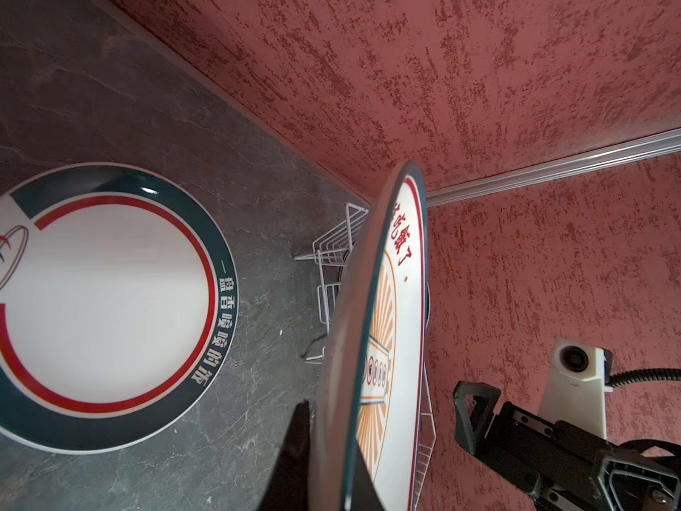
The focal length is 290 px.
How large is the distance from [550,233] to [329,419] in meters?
0.829

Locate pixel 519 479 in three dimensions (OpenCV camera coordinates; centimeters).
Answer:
(15.4, 18.1, 26.3)

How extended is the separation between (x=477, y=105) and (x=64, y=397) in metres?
0.576

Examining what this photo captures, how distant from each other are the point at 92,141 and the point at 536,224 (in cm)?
85.1

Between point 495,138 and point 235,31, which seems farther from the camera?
point 495,138

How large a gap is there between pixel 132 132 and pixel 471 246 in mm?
771

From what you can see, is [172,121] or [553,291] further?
[553,291]

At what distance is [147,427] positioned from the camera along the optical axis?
21.3 centimetres

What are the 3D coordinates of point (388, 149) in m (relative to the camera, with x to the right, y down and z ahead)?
(0.092, -0.195, 0.571)

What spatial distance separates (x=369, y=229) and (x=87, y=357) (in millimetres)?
234

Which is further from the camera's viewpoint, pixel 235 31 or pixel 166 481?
pixel 235 31

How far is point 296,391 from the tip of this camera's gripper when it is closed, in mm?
354

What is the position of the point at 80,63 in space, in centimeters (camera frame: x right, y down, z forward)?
(-21.3, -14.7, 21.8)

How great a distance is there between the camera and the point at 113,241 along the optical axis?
0.720 ft

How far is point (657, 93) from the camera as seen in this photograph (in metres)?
0.488

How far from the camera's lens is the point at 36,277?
17.5cm

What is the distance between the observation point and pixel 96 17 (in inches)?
9.18

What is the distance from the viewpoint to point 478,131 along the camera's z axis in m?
0.539

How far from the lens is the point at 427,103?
444 millimetres

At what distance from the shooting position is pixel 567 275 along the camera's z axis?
0.699 meters

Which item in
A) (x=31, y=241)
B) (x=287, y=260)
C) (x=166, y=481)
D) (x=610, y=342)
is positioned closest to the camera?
(x=31, y=241)

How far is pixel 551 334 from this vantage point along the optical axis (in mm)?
699

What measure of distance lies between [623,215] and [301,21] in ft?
2.499

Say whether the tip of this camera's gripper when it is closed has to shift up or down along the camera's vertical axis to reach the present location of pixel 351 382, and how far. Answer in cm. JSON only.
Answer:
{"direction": "up", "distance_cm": 2.4}

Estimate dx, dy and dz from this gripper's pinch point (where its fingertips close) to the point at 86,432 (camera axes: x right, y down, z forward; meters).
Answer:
(-0.164, 0.061, 0.088)

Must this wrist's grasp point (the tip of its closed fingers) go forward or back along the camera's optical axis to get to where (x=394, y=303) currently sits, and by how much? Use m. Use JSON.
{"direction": "forward", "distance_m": 0.083}

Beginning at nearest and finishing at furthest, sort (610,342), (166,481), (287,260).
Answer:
(166,481), (287,260), (610,342)
